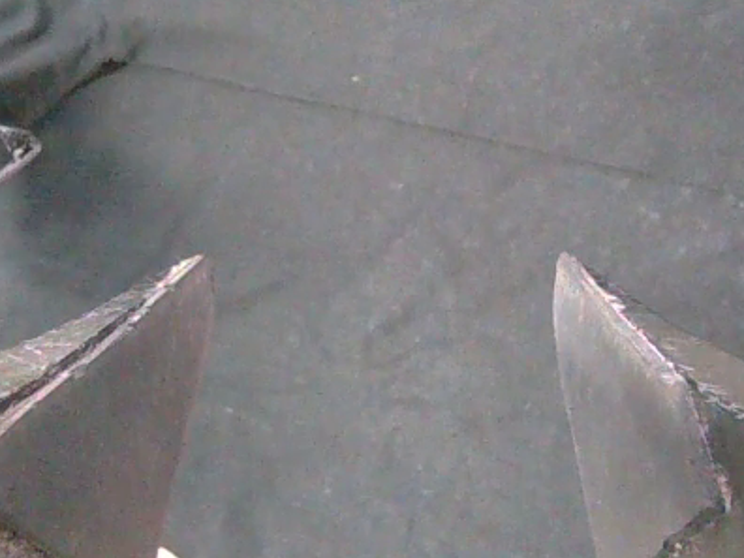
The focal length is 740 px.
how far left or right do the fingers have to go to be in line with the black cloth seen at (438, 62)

Right by 0.018 m.

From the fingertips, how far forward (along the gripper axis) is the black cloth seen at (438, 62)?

0.161 m.

